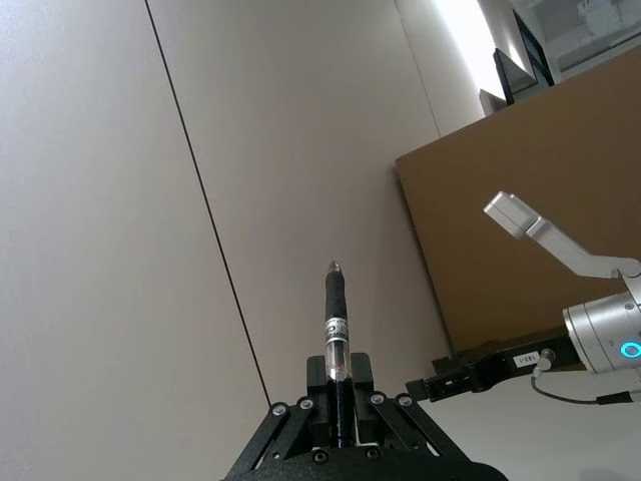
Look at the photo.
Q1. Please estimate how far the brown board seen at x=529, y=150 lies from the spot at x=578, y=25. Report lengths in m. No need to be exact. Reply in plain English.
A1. The actual distance between the brown board seen at x=529, y=150 and the spot at x=578, y=25 is close to 2.18 metres.

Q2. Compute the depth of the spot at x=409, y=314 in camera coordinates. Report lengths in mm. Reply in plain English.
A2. Relative to the camera, the spot at x=409, y=314 sits at a depth of 896 millimetres.

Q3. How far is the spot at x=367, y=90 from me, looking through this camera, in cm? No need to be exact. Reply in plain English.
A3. The spot at x=367, y=90 sits 99 centimetres from the camera.

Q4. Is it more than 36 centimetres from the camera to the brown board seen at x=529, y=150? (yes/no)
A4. Yes.

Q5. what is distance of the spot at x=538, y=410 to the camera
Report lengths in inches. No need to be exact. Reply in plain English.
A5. The distance from the camera to the spot at x=538, y=410 is 26 inches.

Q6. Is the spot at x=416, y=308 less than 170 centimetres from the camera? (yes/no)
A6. Yes.

